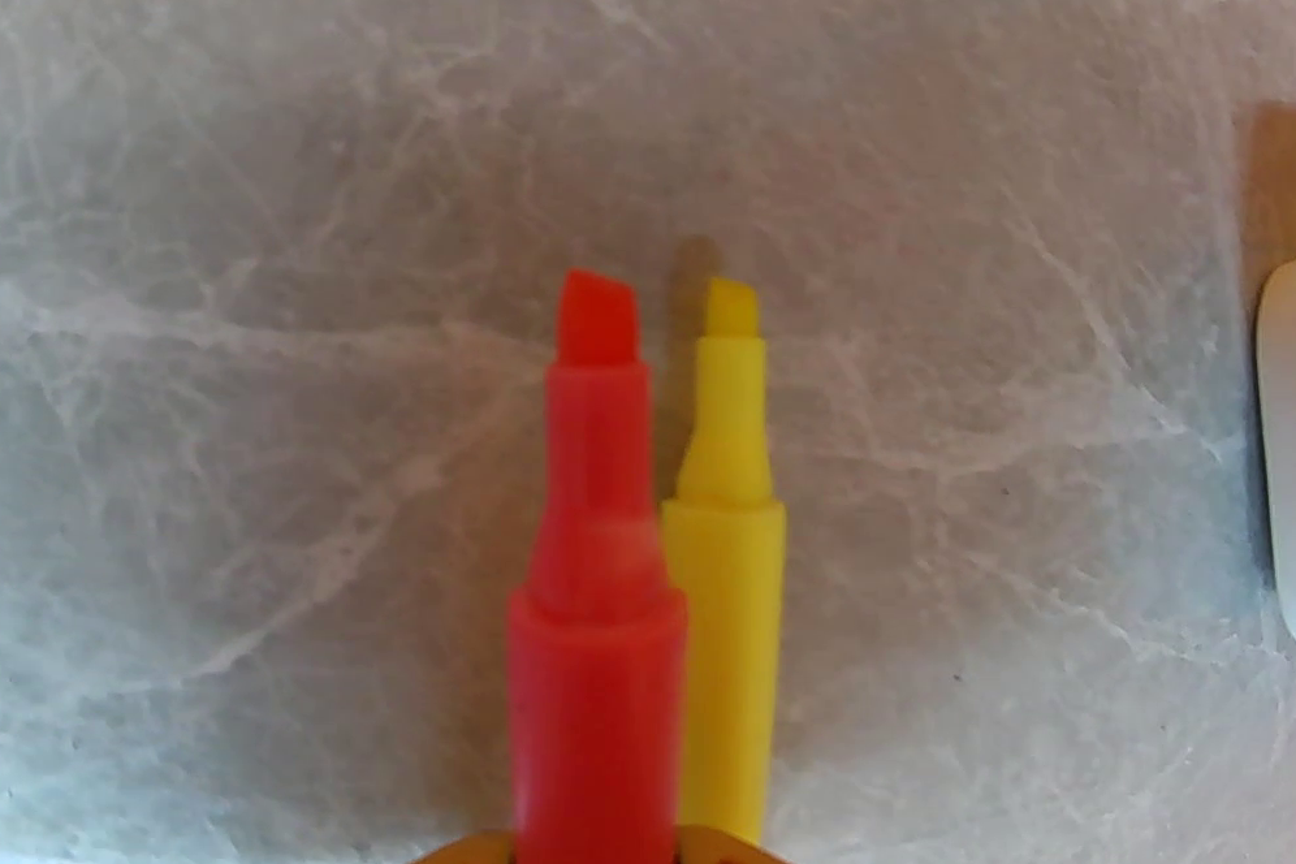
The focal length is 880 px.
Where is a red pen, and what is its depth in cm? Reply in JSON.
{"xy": [595, 630], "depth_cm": 6.4}
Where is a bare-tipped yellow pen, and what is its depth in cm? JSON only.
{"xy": [722, 523], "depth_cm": 9.9}
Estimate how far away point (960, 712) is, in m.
0.122
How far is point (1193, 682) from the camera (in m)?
0.138
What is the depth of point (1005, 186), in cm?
11.8
